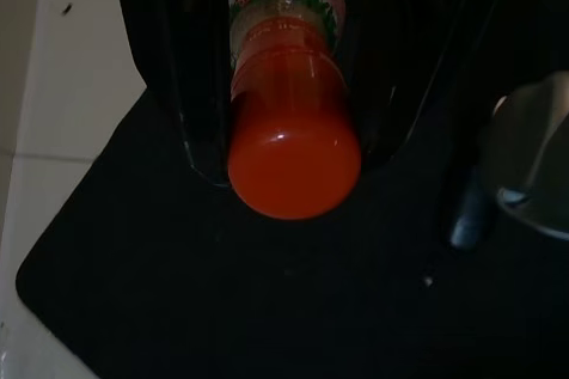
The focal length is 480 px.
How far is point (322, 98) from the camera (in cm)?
7.8
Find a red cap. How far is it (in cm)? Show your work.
Pixel: (295, 147)
Endpoints: (234, 118), (349, 118)
Size in pixels = 349 - 234 = 115 px
Actual size: about 2.0 cm
Depth = focal length * actual size / size in pixels = 480 * 2.0 / 115 = 8.3 cm
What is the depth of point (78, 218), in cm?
73.8
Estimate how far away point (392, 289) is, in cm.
61.5
